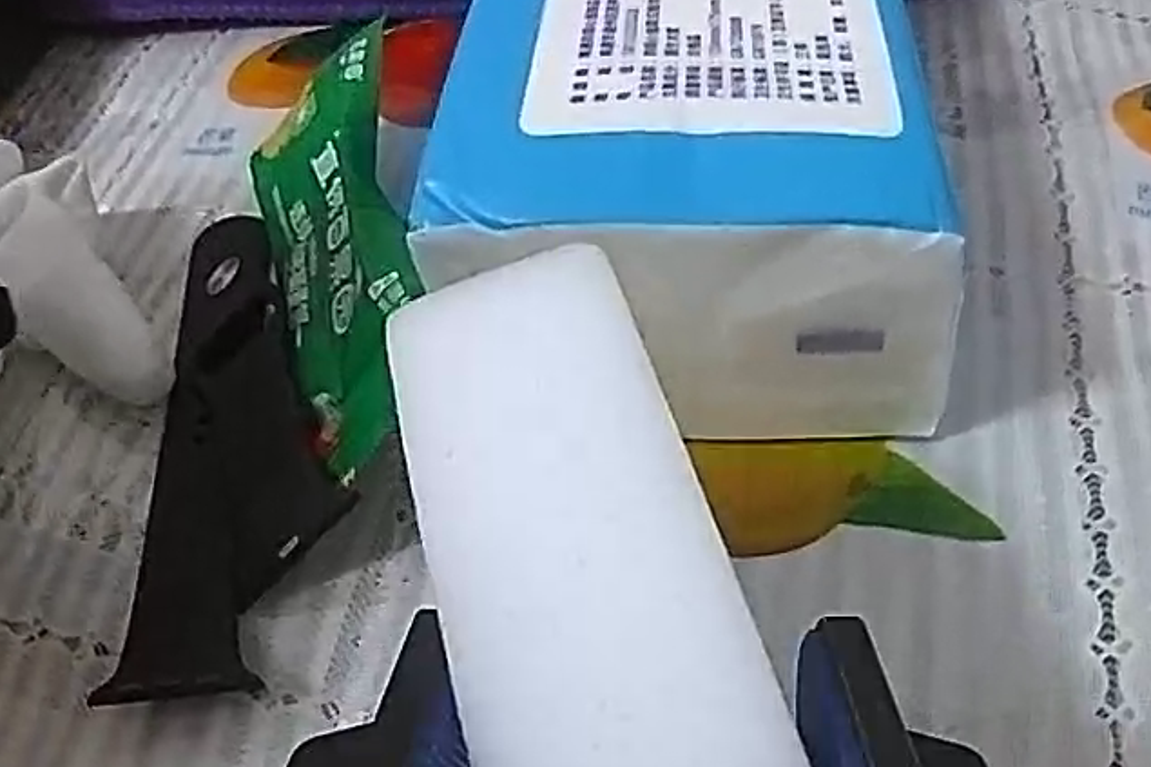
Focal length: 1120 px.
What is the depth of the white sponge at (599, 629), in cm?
10.7
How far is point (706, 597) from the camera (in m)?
0.10
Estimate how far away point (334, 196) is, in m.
0.22
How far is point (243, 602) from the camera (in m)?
0.18
